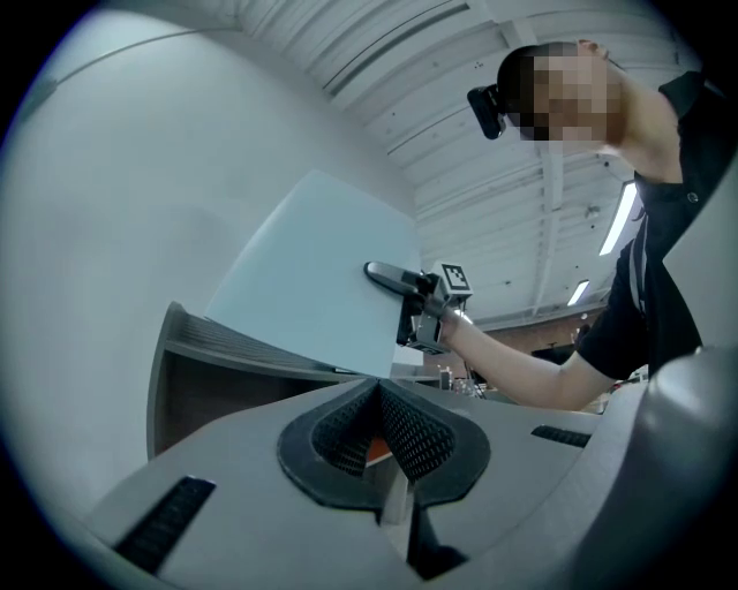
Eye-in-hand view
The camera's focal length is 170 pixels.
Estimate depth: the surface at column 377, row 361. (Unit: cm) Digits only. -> 22.8
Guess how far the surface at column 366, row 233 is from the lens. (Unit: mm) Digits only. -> 296
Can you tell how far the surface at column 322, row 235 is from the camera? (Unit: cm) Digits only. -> 25.3
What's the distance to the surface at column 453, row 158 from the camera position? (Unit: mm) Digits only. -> 1199
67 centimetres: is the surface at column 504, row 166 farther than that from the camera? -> yes
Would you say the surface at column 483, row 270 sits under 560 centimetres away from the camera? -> yes
